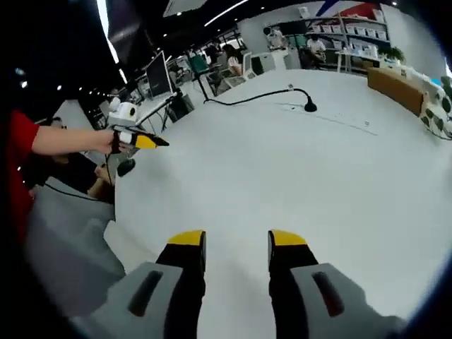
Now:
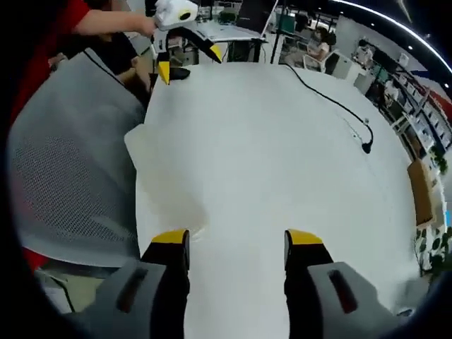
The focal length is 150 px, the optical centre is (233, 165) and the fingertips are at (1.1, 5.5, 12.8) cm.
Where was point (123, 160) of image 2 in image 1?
[112, 256]
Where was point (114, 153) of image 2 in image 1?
[107, 254]
